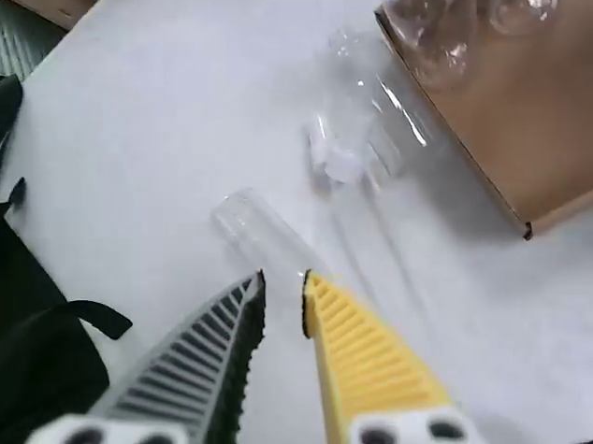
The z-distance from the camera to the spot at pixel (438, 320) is 0.251 m.
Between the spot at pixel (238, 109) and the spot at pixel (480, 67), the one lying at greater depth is the spot at pixel (238, 109).
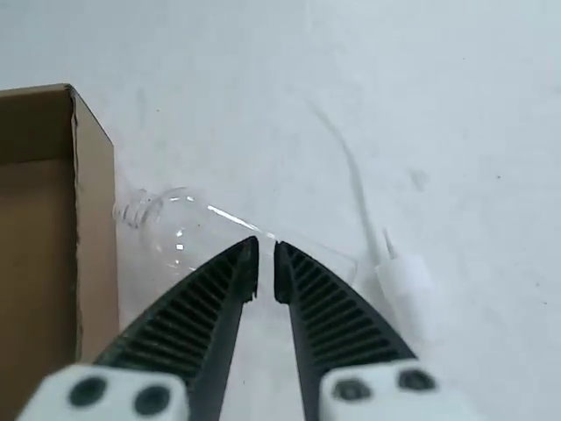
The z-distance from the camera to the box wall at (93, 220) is 0.173 m.
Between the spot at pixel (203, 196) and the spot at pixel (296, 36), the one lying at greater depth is the spot at pixel (296, 36).
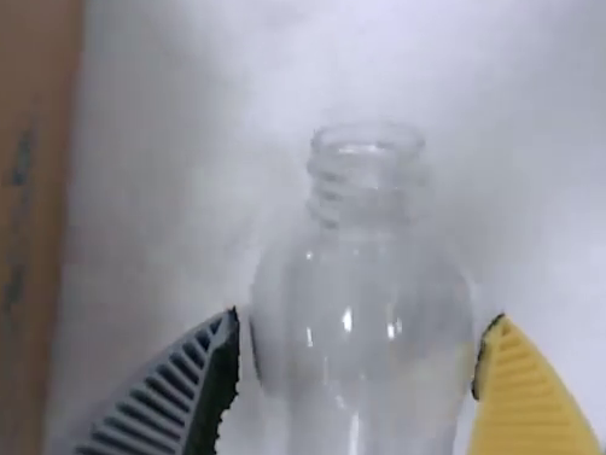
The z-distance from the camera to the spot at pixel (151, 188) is 0.123 m.
